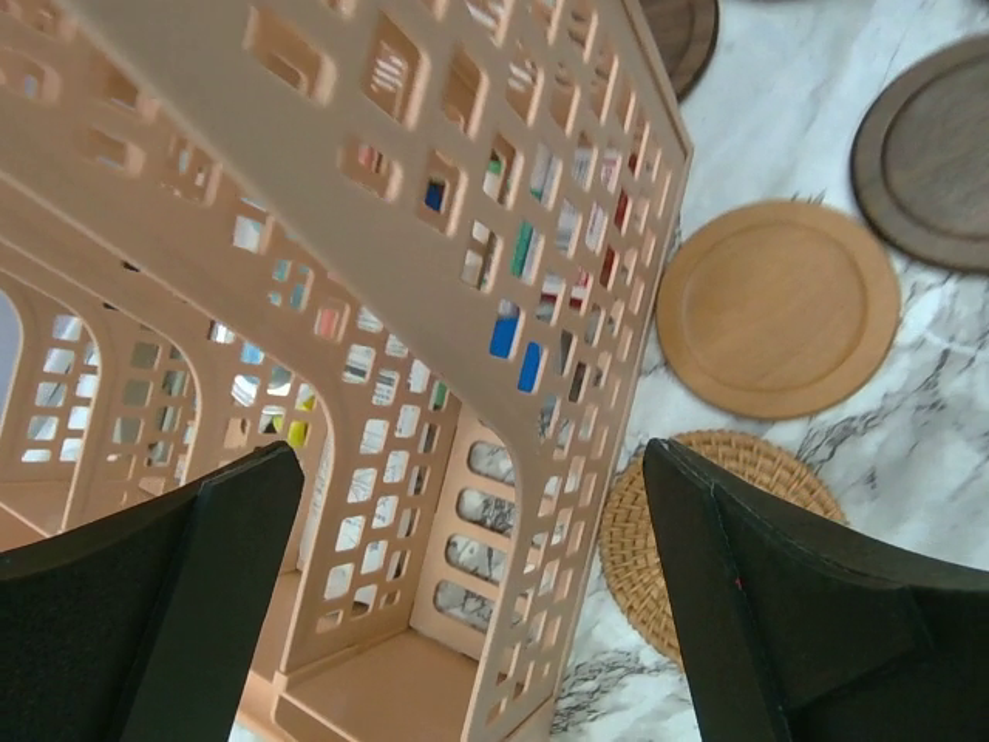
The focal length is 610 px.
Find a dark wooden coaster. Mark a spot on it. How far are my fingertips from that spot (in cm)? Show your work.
Where the fingertips would meet: pixel (470, 454), depth ≈ 14.9 cm
Dark wooden coaster: pixel (921, 139), depth ≈ 22.5 cm
Forward = object depth - fingertip depth = 22.5 - 14.9 = 7.6 cm
Right of the fingertips ≈ 16.6 cm
Down from the fingertips ≈ -10.8 cm
Distance = sqrt(forward^2 + right^2 + down^2) = sqrt(7.6^2 + 16.6^2 + (-10.8)^2) = 21.2 cm
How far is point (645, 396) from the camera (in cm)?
26.9
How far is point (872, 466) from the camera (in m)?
0.227
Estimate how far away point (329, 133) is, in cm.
9.4
